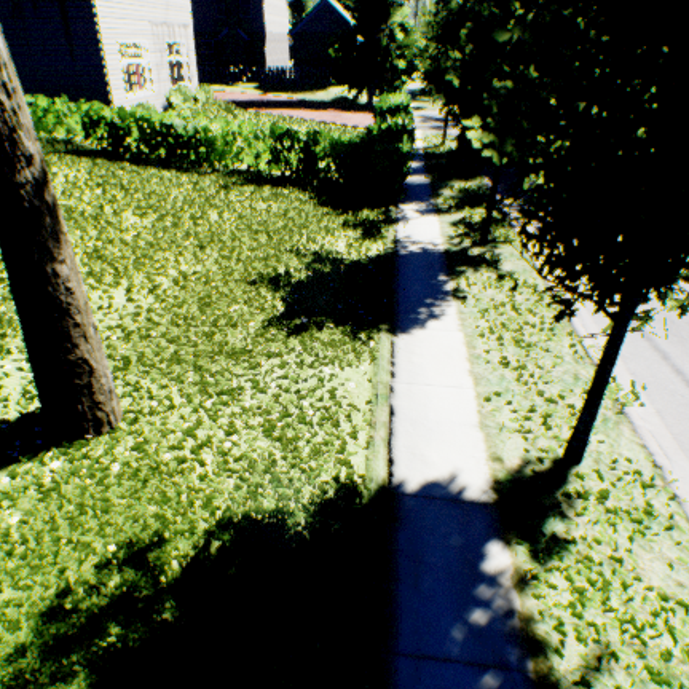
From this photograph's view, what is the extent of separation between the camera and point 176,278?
9610 millimetres

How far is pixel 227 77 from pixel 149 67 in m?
21.2

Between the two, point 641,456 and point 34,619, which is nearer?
point 34,619

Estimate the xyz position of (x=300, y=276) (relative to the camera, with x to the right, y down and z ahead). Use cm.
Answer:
(-93, -135, 1053)

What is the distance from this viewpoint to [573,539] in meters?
5.12

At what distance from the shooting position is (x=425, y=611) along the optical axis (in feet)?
14.4

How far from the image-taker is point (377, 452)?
6168 millimetres

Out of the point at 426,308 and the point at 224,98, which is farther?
the point at 224,98

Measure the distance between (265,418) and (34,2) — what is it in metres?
21.0

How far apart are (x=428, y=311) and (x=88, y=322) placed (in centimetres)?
610

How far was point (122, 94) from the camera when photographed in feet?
68.3

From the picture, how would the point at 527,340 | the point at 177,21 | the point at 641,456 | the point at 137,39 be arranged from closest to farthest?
1. the point at 641,456
2. the point at 527,340
3. the point at 137,39
4. the point at 177,21

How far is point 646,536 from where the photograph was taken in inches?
207

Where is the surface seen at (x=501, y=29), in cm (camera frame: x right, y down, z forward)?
(106, -215, 378)

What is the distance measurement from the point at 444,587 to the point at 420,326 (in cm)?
522

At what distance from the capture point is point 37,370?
530 cm

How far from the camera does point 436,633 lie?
13.8 ft

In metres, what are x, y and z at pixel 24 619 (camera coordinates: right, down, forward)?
(-2.62, 2.25, 3.84)

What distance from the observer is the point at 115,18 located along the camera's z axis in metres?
20.1

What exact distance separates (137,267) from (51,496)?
591cm

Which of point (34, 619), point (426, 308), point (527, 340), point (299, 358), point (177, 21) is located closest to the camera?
point (34, 619)

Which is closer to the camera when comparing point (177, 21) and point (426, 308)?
point (426, 308)

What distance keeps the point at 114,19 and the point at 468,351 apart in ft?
66.5
